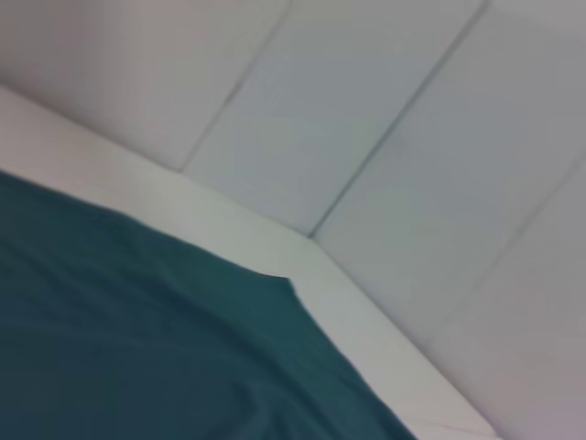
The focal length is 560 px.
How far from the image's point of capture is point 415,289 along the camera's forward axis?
108.5 centimetres

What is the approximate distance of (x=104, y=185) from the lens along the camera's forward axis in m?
0.721

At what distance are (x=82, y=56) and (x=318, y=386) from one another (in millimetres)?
605

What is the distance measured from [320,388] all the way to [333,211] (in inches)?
28.84

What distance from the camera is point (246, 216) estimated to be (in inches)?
42.22

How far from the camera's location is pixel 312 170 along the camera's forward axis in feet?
3.938

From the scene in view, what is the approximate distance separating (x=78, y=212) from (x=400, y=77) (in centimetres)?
82.2

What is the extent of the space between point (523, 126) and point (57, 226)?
86.6 cm

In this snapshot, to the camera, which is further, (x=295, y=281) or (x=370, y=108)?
(x=370, y=108)

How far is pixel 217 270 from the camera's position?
698 millimetres

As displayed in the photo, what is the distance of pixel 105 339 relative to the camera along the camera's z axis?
423 mm

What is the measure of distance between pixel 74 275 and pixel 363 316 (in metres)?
0.611

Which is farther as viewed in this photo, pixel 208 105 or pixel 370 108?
pixel 370 108

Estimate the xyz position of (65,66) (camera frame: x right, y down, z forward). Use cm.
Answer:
(-33.3, -23.7, 84.8)

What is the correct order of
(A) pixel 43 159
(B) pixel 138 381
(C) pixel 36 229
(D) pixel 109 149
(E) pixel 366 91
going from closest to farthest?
(B) pixel 138 381 < (C) pixel 36 229 < (A) pixel 43 159 < (D) pixel 109 149 < (E) pixel 366 91

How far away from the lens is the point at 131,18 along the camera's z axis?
2.819ft

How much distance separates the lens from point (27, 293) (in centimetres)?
41.1

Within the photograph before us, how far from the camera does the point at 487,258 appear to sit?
3.324ft

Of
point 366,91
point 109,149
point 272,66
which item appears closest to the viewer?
point 109,149

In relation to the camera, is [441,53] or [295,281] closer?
[295,281]

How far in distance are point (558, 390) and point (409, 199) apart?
1.507 ft

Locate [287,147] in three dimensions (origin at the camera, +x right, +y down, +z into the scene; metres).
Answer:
(0.003, -0.157, 1.135)

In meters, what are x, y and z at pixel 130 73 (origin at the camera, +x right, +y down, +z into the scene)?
(-0.250, -0.241, 0.900)
